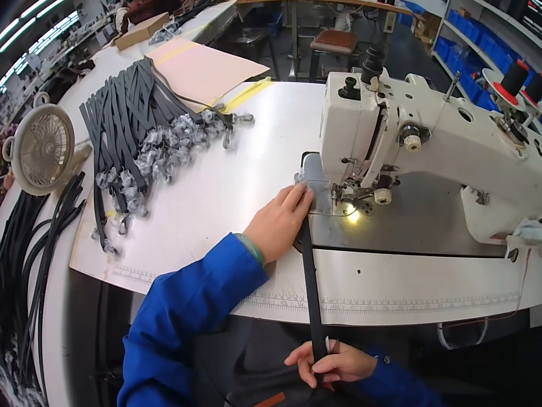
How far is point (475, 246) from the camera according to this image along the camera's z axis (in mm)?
309

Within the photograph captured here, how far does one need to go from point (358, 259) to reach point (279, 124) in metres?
0.309

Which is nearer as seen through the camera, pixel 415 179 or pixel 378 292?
pixel 378 292

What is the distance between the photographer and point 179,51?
0.750 meters

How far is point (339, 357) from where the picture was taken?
0.800 feet

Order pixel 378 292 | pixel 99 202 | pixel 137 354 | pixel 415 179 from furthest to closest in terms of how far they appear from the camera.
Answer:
1. pixel 99 202
2. pixel 415 179
3. pixel 378 292
4. pixel 137 354

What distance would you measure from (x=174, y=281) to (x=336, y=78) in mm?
293

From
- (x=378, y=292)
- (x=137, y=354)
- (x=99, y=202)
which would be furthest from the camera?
(x=99, y=202)

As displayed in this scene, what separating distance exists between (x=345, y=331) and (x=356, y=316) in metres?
0.149

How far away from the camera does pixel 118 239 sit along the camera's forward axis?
0.398 meters

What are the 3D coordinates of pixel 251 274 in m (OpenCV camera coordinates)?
(-0.028, 0.094, 0.304)

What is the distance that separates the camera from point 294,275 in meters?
0.334

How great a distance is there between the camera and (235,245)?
306 millimetres

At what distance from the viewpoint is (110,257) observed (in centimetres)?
37.0

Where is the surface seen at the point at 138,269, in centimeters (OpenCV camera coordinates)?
(-24.0, 10.9, 35.9)

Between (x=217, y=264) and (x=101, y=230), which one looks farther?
(x=101, y=230)

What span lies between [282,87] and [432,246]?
0.478 m

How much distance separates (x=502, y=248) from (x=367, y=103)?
435 mm

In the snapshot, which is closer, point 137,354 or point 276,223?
point 137,354

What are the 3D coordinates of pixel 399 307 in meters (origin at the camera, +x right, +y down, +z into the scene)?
(0.189, 0.155, 0.289)

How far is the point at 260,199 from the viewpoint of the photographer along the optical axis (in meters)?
0.405

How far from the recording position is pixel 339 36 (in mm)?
1176

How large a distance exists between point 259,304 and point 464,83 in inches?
91.84
